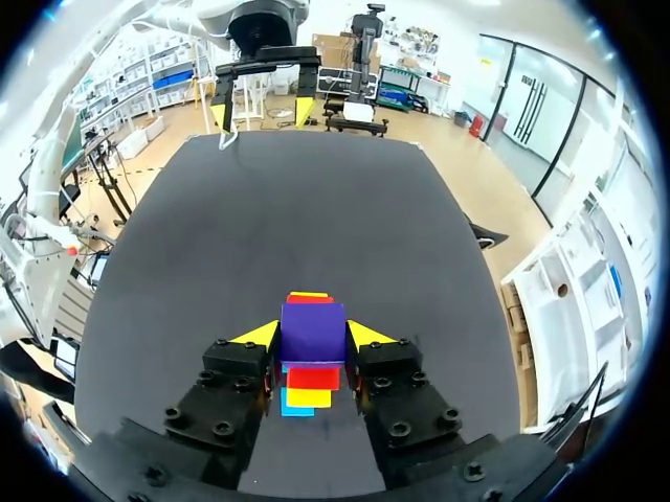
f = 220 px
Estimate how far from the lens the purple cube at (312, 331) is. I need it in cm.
10.3 centimetres

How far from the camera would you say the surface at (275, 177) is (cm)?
39.9 centimetres

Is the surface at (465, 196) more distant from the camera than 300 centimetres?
no

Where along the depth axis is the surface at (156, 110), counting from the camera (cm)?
256.4 centimetres

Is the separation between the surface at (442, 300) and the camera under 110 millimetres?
no

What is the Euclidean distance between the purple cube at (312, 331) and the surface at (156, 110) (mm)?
4547 millimetres

